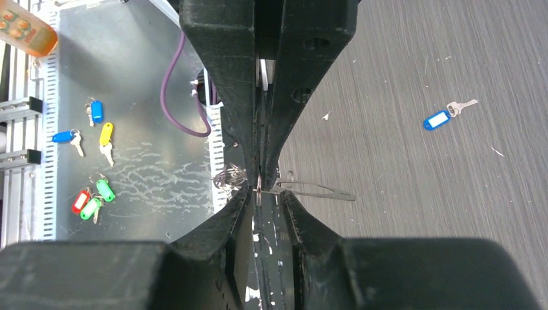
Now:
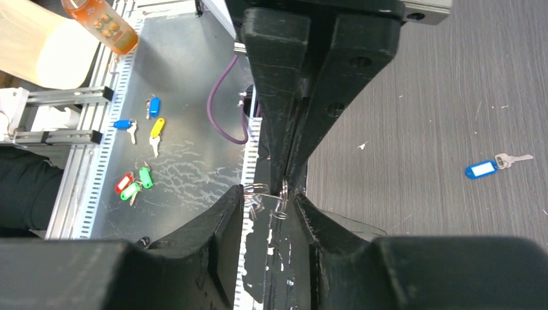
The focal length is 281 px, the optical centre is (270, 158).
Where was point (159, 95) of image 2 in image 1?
[99, 98]
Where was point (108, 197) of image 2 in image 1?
[66, 220]
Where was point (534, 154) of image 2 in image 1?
[478, 98]
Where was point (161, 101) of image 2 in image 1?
[104, 103]
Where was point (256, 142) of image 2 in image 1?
[218, 131]
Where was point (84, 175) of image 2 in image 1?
[30, 202]
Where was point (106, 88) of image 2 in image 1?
[32, 99]
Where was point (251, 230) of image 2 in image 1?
hidden
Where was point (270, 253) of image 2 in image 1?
[256, 240]
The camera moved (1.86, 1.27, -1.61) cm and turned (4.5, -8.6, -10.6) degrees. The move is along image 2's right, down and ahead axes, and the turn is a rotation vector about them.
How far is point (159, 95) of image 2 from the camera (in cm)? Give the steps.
Same point in image 1: (99, 98)
Lens distortion: small
Corrected for the turn = (99, 98) rotated by (-4.5, 8.6, 10.6) degrees = (165, 100)
Shift in x = 165 - 159 = 6 px, too small to triangulate
Estimated depth ≈ 66.5 cm
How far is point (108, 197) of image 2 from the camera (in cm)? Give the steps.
Same point in image 1: (66, 220)
Lens distortion: small
Corrected for the turn = (66, 220) rotated by (-4.5, 8.6, 10.6) degrees = (113, 204)
Shift in y = 204 - 197 = 7 px, too small to triangulate
Estimated depth ≈ 62.3 cm
